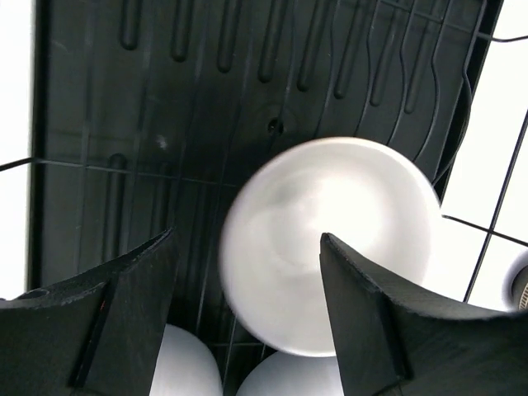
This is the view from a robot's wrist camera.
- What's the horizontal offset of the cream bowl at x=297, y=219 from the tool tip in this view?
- right 26 mm
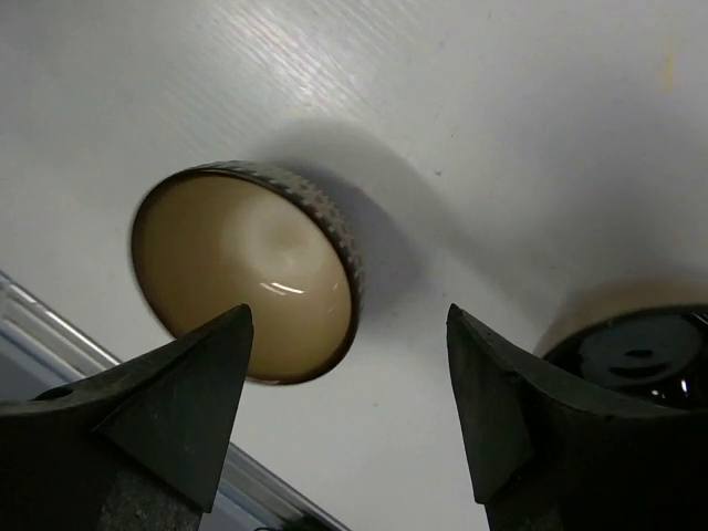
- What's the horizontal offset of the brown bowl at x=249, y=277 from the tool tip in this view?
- left 60 mm
